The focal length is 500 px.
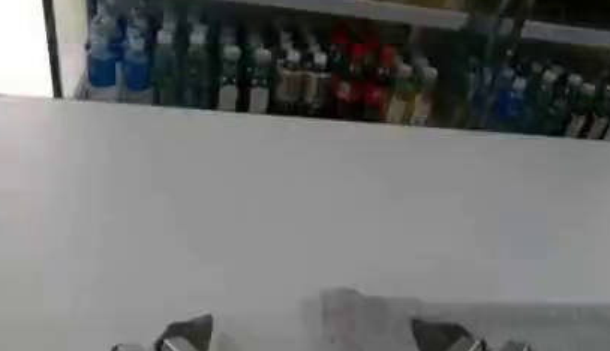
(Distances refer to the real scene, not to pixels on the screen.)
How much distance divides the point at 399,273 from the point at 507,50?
1019 millimetres

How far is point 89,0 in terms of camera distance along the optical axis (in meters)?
1.23

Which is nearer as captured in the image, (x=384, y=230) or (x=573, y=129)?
(x=384, y=230)

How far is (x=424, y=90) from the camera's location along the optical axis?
129.6 cm

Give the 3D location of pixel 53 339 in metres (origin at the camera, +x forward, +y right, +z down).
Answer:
(0.213, -0.113, 0.074)

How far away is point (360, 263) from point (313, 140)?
0.14m

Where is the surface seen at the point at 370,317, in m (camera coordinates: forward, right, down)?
(0.259, 0.035, 0.075)

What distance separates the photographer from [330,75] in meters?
1.23

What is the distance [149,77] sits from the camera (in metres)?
1.14

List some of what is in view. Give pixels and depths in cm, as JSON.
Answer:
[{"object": "shirt", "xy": [348, 317], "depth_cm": 25.7}]

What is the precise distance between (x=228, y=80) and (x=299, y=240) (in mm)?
930

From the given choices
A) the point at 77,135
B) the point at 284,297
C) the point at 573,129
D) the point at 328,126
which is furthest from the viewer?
the point at 573,129

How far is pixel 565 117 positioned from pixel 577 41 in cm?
21.7

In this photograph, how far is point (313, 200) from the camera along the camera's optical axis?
340mm

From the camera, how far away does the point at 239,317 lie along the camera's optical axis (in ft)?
0.80

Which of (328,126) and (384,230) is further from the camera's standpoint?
(328,126)

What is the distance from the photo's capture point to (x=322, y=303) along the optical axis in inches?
10.30

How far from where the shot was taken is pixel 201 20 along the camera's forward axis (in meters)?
1.23
